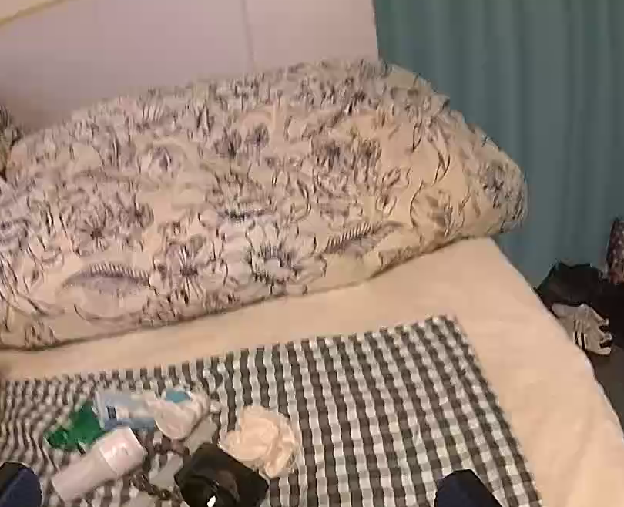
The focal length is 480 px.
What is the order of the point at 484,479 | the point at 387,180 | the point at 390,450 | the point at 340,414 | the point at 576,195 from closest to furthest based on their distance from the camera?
the point at 484,479
the point at 390,450
the point at 340,414
the point at 387,180
the point at 576,195

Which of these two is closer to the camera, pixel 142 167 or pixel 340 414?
pixel 340 414

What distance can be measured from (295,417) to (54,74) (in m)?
1.202

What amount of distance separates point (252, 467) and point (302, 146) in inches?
19.08

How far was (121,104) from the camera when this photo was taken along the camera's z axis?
82.0 cm

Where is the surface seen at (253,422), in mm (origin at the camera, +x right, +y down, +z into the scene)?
(-51, 151, 406)

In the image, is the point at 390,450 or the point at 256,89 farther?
the point at 256,89

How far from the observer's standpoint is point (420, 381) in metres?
0.474

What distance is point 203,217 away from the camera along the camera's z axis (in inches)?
25.24

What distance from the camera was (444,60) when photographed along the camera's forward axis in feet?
4.144

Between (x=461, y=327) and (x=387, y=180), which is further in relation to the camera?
(x=387, y=180)

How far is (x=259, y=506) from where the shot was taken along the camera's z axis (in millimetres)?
365

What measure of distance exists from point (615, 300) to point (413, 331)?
53.09 inches

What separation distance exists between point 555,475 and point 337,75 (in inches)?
29.11

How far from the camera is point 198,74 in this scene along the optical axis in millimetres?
1197

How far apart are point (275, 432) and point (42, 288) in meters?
0.396

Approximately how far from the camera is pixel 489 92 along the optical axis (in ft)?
4.287

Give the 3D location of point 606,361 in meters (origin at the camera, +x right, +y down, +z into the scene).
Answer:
(0.975, 0.300, 1.312)

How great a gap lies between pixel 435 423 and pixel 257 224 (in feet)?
1.148

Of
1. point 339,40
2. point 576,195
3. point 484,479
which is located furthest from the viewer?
point 576,195

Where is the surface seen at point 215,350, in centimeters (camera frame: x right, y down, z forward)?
(-12.0, 12.0, 57.5)

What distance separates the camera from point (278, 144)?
0.746m

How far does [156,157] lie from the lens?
30.03 inches
